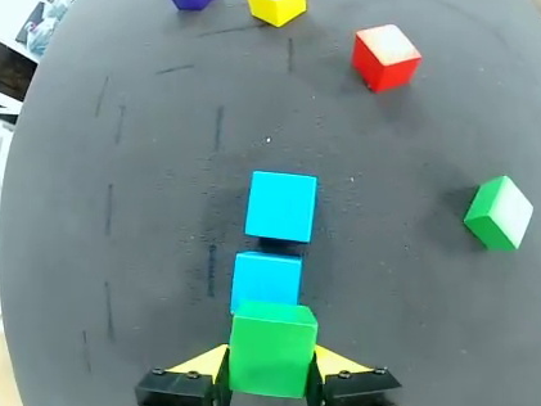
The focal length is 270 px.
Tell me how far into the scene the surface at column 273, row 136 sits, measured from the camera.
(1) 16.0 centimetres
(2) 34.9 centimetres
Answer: 1
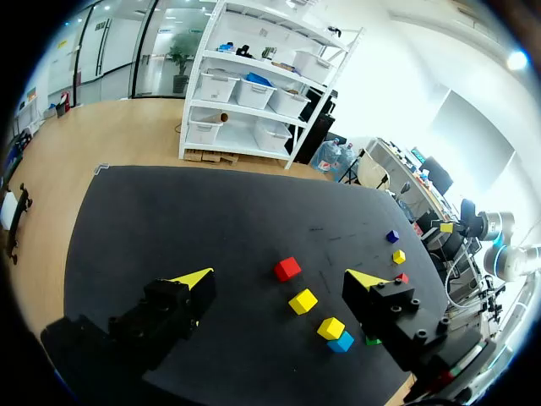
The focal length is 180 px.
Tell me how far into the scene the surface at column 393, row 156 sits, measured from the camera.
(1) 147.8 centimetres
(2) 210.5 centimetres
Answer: 2
